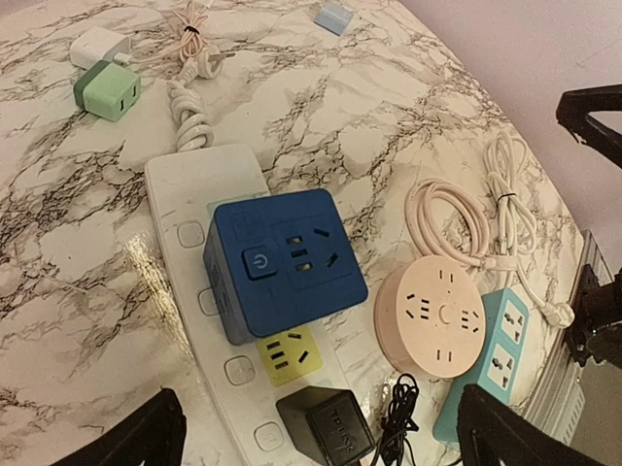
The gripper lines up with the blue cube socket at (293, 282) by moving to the left.
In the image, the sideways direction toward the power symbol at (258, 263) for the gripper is left.
